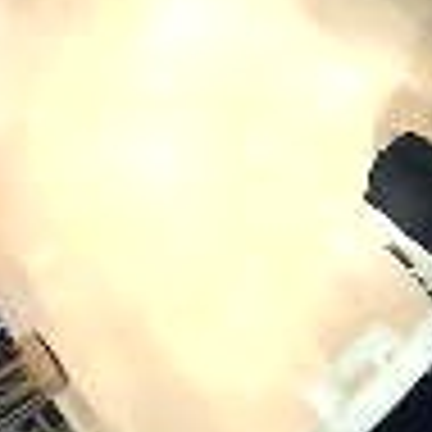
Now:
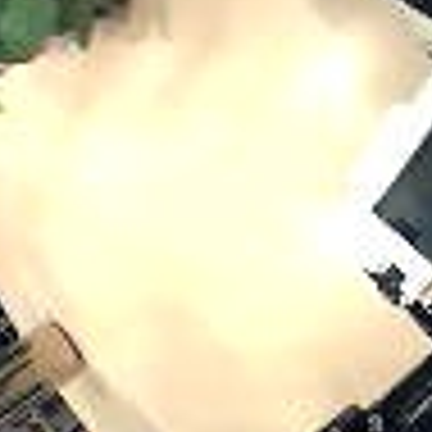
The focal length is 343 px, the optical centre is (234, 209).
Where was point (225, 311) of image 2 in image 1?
[196, 348]
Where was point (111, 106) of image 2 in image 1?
[58, 84]
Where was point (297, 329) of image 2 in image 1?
[288, 383]
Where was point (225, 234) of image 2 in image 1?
[187, 248]
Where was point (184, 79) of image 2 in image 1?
[126, 34]
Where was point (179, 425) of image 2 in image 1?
out of view
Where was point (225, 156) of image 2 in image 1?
[179, 137]
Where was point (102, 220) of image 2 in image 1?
[62, 225]
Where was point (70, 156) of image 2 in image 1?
[28, 150]
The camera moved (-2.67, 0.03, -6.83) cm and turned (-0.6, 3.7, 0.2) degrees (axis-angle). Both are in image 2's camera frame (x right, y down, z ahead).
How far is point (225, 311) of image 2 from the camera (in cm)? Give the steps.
In image 1: (196, 348)
Lens distortion: too large to triangulate
Estimated depth ≈ 25.8 cm
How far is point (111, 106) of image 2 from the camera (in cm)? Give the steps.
In image 1: (58, 84)
Lens distortion: too large to triangulate
Estimated depth ≈ 25.3 cm
